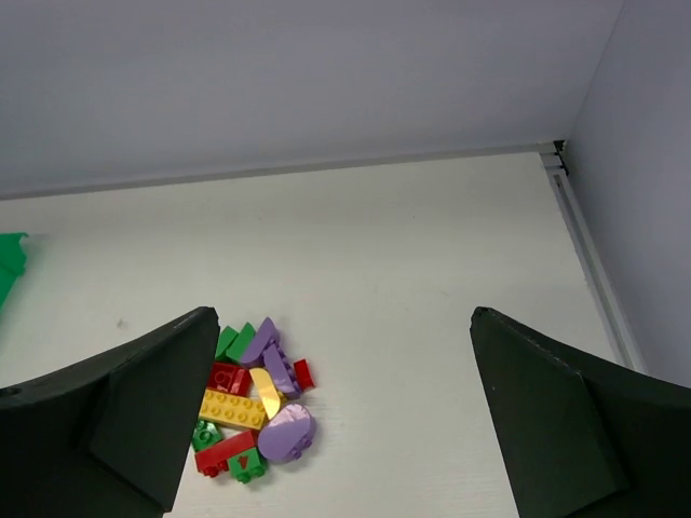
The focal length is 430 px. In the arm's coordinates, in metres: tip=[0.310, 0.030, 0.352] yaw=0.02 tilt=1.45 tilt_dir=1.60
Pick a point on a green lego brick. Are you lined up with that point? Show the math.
Green lego brick: pixel (248, 466)
Where the gripper would land, going straight down: (385, 466)
Error right in the image ≈ -0.137 m
Error up in the image ≈ -0.001 m
Image right, in the arm's axes = (cos(yaw), sin(yaw)) = (cos(0.02), sin(0.02)) = (1.000, 0.020)
Image up, in the arm's axes = (-sin(yaw), cos(yaw)) = (-0.020, 1.000)
Move = error right × image right + error up × image up = -0.137 × (1.000, 0.020) + (-0.001) × (-0.020, 1.000) = (-0.137, -0.004) m
Goal = tip + move = (0.310, 0.030) + (-0.137, -0.004) = (0.173, 0.026) m
Distance to move = √((-0.137)² + (-0.004)²) = 0.137 m
Lined up (within 0.02 m)? 0.137 ≥ 0.02, so no
